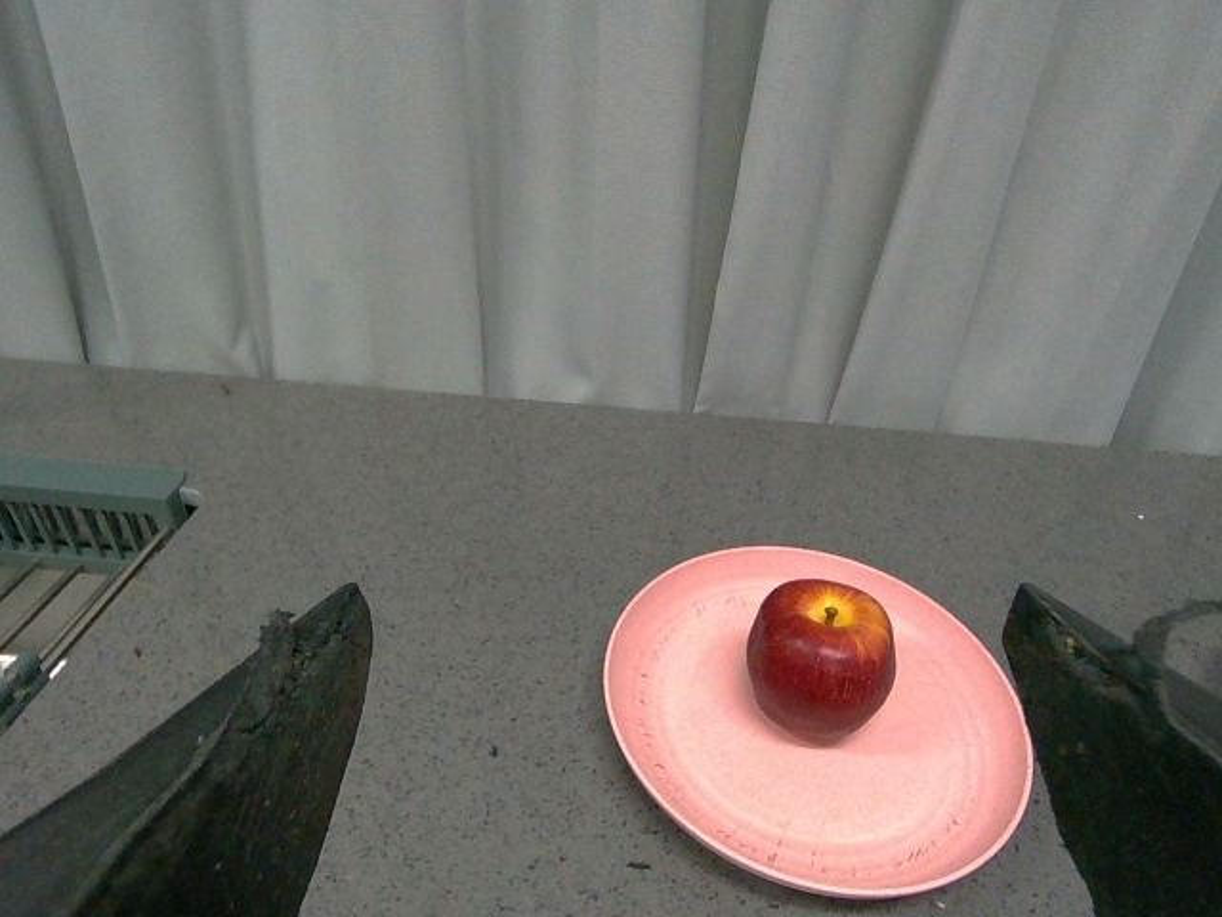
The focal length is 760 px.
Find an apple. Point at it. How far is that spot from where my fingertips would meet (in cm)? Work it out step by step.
Where the fingertips would meet: pixel (686, 608), depth ≈ 10.2 cm
Apple: pixel (820, 658), depth ≈ 37.4 cm
Forward = object depth - fingertip depth = 37.4 - 10.2 = 27.2 cm
Right of the fingertips ≈ 9.3 cm
Down from the fingertips ≈ 7.4 cm
Distance = √(forward² + right² + down²) = √(27.2² + 9.3² + 7.4²) = 29.7 cm
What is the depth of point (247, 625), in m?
0.474
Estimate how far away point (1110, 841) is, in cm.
8.1
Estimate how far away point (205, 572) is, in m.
0.513
